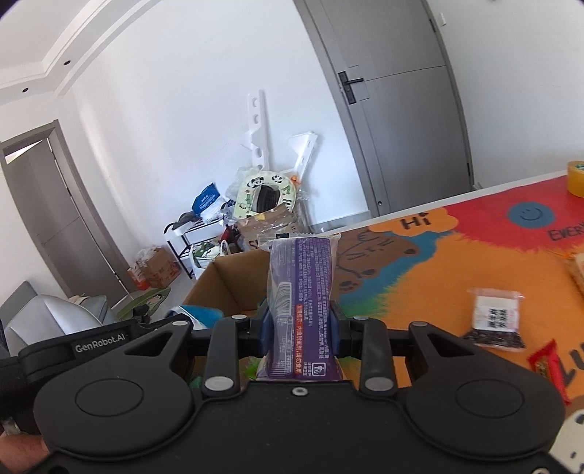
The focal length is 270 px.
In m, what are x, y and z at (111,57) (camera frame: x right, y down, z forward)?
(-1.627, -1.587, 1.516)

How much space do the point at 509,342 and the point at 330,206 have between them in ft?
6.091

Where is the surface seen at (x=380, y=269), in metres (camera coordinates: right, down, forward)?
(0.118, 0.042, 0.388)

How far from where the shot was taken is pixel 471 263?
1.044 ft

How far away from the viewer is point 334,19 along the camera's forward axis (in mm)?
1332

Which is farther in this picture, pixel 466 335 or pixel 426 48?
pixel 426 48

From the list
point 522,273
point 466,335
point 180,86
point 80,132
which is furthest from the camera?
point 80,132

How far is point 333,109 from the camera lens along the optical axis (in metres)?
1.655

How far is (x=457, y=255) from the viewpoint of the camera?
342 millimetres

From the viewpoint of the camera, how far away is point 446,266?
0.336m

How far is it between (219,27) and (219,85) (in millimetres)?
458

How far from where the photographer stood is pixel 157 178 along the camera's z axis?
2057mm

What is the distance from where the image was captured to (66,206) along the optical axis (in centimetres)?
190.3

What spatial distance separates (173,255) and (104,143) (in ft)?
4.236

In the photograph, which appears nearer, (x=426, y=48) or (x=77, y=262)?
(x=426, y=48)

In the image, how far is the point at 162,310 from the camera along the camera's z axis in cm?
196.6

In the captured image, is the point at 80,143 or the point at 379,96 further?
the point at 80,143

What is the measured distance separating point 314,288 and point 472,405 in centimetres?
9.8

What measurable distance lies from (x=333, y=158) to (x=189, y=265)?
1517 millimetres

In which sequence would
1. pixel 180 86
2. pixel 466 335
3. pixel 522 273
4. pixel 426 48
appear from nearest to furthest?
pixel 466 335 < pixel 522 273 < pixel 426 48 < pixel 180 86

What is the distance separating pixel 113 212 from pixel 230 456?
9.499 feet

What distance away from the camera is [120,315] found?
2083mm

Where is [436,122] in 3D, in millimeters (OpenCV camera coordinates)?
(940, -816, 1586)
